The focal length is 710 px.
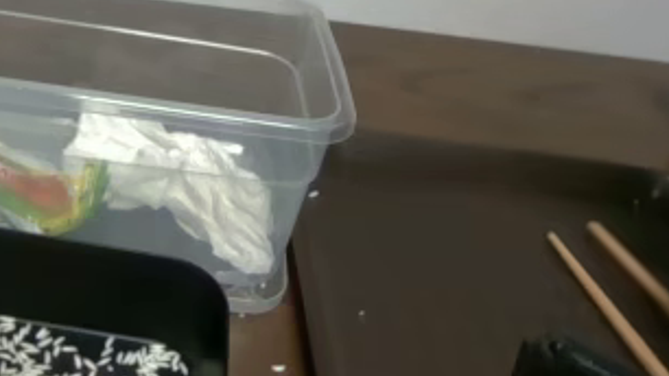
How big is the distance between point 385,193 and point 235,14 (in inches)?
5.65

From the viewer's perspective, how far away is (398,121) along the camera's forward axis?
1.717 feet

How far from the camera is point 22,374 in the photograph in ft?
0.875

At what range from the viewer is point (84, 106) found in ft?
0.839

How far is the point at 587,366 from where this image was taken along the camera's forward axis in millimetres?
87

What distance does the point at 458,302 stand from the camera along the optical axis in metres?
0.382

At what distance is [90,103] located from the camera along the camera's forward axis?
256 millimetres

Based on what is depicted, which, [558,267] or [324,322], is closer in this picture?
[324,322]

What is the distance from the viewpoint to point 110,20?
0.369 m

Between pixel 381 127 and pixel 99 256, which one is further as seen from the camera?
pixel 381 127

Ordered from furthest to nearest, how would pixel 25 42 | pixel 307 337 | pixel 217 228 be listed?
pixel 25 42 → pixel 307 337 → pixel 217 228

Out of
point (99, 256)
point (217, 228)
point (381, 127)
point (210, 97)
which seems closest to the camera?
point (99, 256)

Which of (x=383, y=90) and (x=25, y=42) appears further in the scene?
(x=383, y=90)

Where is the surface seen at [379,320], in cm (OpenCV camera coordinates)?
(1.9, 6.2, 35.5)

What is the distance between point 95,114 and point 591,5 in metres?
0.557

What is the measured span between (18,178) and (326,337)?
0.154 meters

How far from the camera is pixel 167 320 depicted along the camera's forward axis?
0.295 m

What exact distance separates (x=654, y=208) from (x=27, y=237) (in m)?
0.403

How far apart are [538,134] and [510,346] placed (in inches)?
9.24

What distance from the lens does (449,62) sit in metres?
0.629

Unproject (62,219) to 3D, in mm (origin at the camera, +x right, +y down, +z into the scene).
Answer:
(-114, 14, 286)

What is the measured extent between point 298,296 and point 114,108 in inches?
5.52

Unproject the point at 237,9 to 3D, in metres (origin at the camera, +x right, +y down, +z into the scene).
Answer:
(-0.052, -0.095, 0.371)
